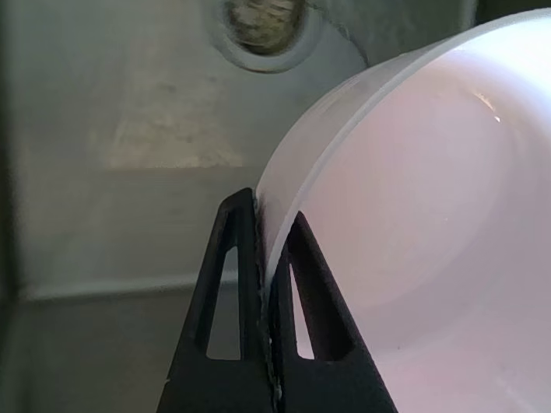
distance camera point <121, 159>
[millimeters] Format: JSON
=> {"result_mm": 436}
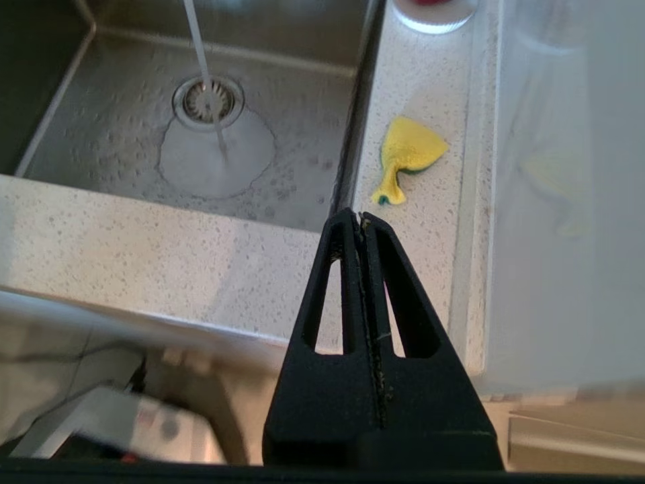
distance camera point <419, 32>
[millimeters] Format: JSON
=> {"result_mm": 500}
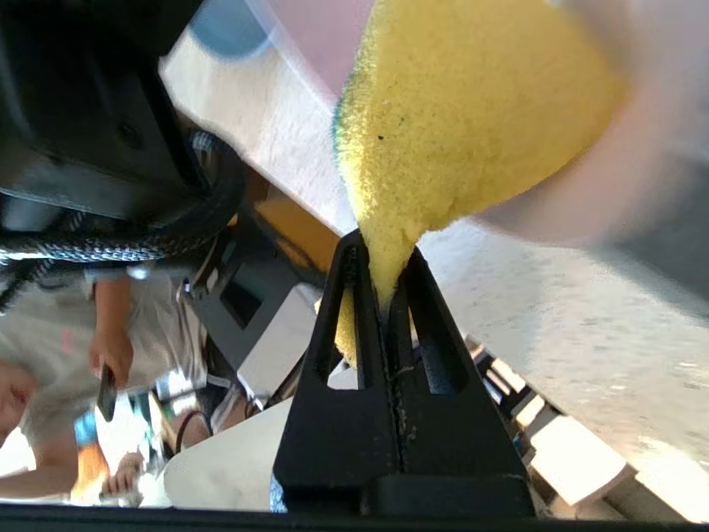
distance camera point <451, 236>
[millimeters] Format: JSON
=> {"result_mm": 334}
